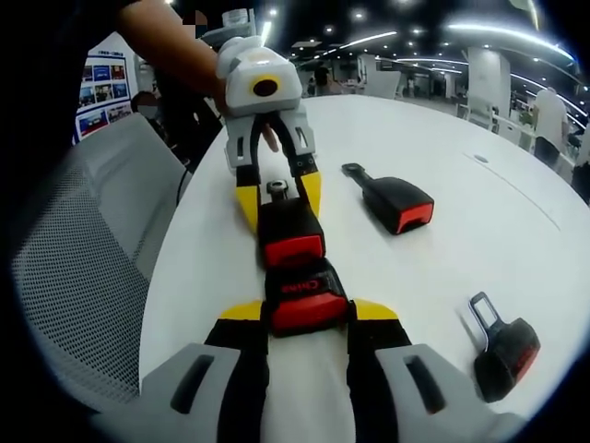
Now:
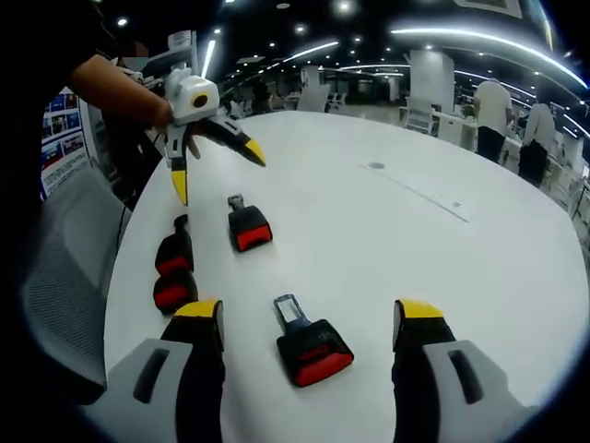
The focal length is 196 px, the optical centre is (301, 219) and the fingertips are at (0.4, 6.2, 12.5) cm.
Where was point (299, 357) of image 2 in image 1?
[517, 363]
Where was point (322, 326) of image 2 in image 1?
[523, 327]
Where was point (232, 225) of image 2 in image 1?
[387, 198]
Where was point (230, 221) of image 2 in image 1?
[370, 193]
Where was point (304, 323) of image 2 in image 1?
[501, 325]
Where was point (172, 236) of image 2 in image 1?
[271, 205]
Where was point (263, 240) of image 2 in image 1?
[420, 222]
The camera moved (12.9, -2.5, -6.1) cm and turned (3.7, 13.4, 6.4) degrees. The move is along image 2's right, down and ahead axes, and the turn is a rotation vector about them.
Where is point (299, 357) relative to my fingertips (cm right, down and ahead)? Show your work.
Match in image 1: (517, 363)
Lens distortion: too large to triangulate
Depth by eye ≈ 11.8 cm
Right of the camera ≈ -0.1 cm
Down from the camera ≈ 10.2 cm
Offset = (right, down, depth) - fingertips = (-0.1, 10.2, 11.8) - (0.4, 6.2, 12.5) = (-0.5, 4.0, -0.7) cm
Between the fingers? no
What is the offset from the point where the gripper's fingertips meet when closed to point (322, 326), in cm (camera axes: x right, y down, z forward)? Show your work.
Match in image 1: (523, 327)
Lens distortion: too large to triangulate
Depth by eye ≈ 13.9 cm
Right of the camera ≈ 1.7 cm
Down from the camera ≈ 8.6 cm
Offset = (right, down, depth) - fingertips = (1.7, 8.6, 13.9) - (0.4, 6.2, 12.5) = (1.3, 2.4, 1.4) cm
Between the fingers? no
